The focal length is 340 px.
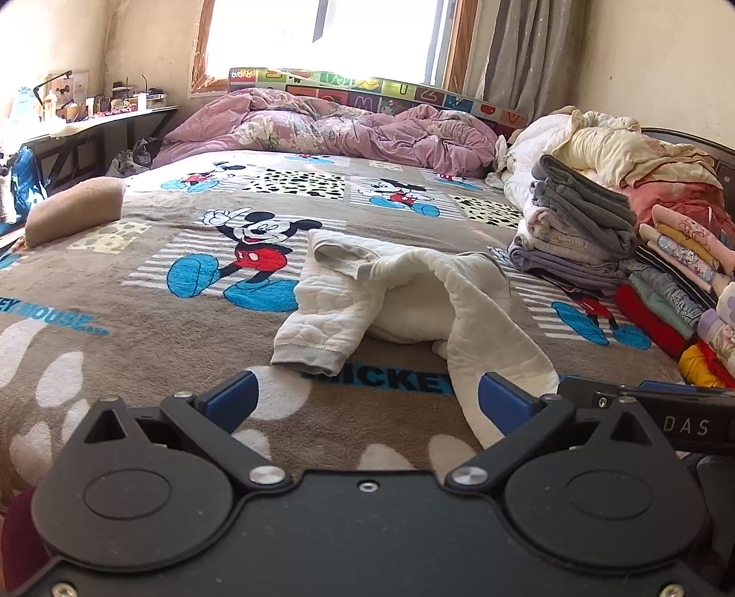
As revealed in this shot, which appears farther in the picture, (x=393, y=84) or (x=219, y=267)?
(x=393, y=84)

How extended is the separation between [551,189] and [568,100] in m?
1.630

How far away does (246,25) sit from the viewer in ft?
4.544

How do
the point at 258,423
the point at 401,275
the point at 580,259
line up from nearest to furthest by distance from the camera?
1. the point at 258,423
2. the point at 401,275
3. the point at 580,259

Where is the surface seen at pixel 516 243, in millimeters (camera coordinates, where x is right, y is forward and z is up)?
(298, 646, 105)

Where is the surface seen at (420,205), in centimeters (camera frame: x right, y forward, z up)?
(13.6, 88.6, 24.0)

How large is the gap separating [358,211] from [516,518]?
74.2 cm

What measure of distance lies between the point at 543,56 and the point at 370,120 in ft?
3.621

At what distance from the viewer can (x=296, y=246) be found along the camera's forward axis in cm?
54.6

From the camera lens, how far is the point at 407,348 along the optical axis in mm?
373

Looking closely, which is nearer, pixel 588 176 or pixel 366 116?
pixel 588 176

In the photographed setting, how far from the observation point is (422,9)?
142.0 centimetres

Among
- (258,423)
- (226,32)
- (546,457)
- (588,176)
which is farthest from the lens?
(226,32)

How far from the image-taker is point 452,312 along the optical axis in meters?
0.364

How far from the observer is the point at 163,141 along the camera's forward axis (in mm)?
1447

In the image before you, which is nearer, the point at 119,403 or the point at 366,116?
the point at 119,403

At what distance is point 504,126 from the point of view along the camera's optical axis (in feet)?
5.461

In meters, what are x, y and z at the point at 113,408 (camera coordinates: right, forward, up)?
(-0.071, 0.072, -0.032)

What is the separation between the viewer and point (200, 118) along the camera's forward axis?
4.599 feet

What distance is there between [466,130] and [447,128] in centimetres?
9.4

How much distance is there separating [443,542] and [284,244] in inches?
21.54

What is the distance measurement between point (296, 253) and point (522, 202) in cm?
85.3

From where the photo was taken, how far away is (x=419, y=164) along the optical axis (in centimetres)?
145.5
